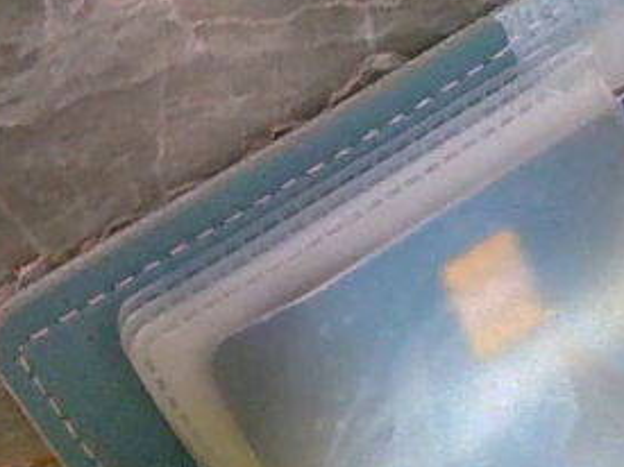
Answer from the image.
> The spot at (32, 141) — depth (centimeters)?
7.8 centimetres
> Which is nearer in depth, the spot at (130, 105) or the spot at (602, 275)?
the spot at (130, 105)
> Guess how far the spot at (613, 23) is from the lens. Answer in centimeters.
9.6 centimetres
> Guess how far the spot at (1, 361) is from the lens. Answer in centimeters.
8.2 centimetres
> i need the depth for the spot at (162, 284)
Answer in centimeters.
8.7 centimetres
